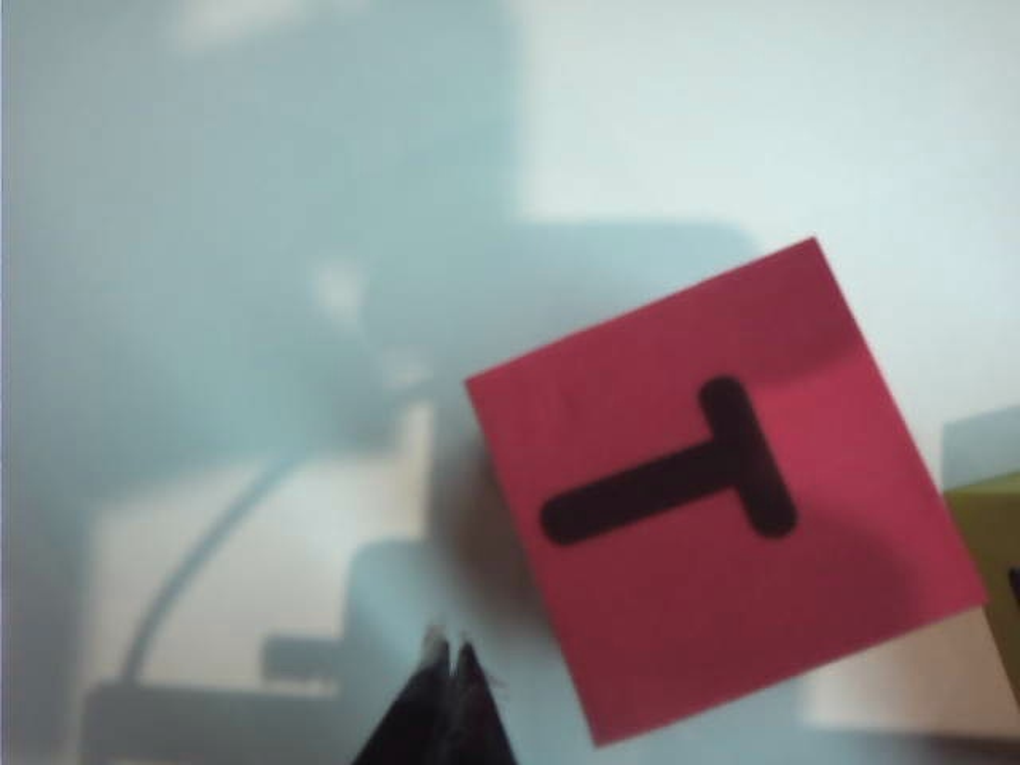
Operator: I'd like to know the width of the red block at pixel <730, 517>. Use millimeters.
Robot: 49
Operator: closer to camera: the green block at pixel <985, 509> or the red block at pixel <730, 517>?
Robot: red block
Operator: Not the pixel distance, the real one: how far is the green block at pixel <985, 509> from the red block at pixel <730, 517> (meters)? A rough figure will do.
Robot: 0.06
